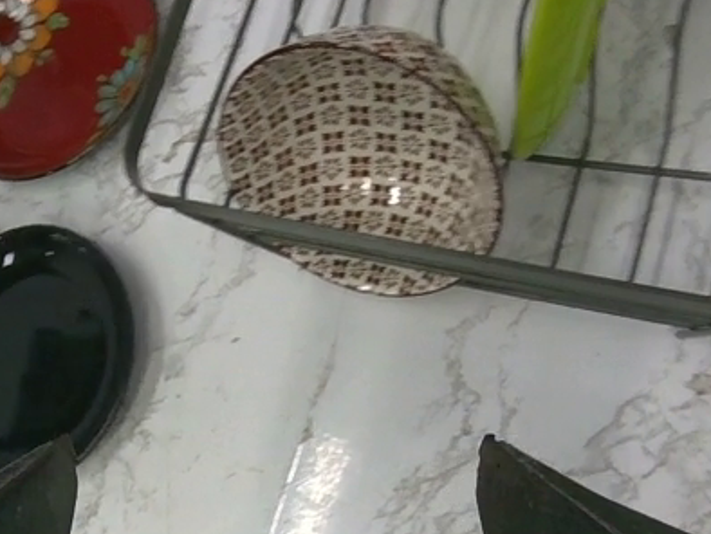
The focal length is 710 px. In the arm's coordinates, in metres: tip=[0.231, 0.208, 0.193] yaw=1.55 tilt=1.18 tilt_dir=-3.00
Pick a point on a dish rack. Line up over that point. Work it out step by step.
Dish rack: at (612, 287)
Going straight down, the gripper lands at: (429, 512)
Error right in the image ≈ 0.076 m
Error up in the image ≈ 0.057 m
Image right, in the arm's axes = (cos(yaw), sin(yaw)) = (cos(1.55), sin(1.55)) = (0.021, 1.000)
Image up, in the arm's axes = (-sin(yaw), cos(yaw)) = (-1.000, 0.021)
Move = error right × image right + error up × image up = 0.076 × (0.021, 1.000) + 0.057 × (-1.000, 0.021) = (-0.055, 0.077) m
Goal = tip + move = (0.231, 0.208) + (-0.055, 0.077) = (0.176, 0.285) m
Distance to move = √((-0.055)² + 0.077²) = 0.095 m
Lined up before moving (within 0.02 m)? 0.095 ≥ 0.02, so no
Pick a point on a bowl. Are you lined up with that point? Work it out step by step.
Bowl: at (360, 152)
Going straight down, the gripper lands at: (429, 512)
Error right in the image ≈ -0.013 m
Error up in the image ≈ 0.157 m
Image right, in the arm's axes = (cos(yaw), sin(yaw)) = (cos(1.55), sin(1.55)) = (0.021, 1.000)
Image up, in the arm's axes = (-sin(yaw), cos(yaw)) = (-1.000, 0.021)
Move = error right × image right + error up × image up = -0.013 × (0.021, 1.000) + 0.157 × (-1.000, 0.021) = (-0.157, -0.010) m
Goal = tip + move = (0.231, 0.208) + (-0.157, -0.010) = (0.074, 0.198) m
Distance to move = √((-0.157)² + (-0.010)²) = 0.157 m
Lined up (within 0.02 m)? 0.157 ≥ 0.02, so no
